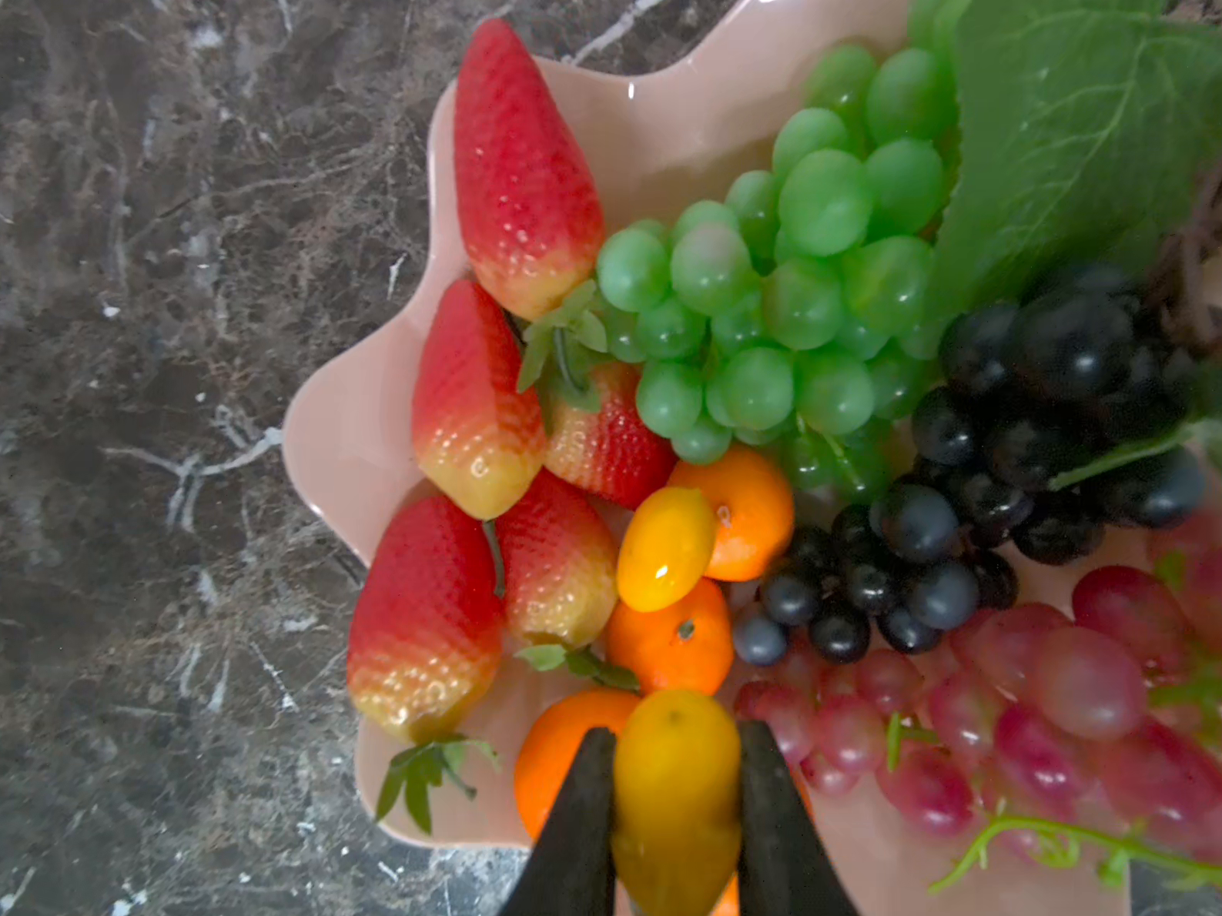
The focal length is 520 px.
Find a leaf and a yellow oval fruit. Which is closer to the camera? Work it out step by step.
Leaf: at (1107, 98), depth ~ 9.4 cm
Yellow oval fruit: at (666, 549), depth ~ 14.3 cm
Depths: 9.4 < 14.3
Closer to the camera: leaf
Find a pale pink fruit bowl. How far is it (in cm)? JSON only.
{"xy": [676, 129], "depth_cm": 14.7}
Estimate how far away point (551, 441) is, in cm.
15.5
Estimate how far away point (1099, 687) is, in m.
0.09
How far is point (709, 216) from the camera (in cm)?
12.5
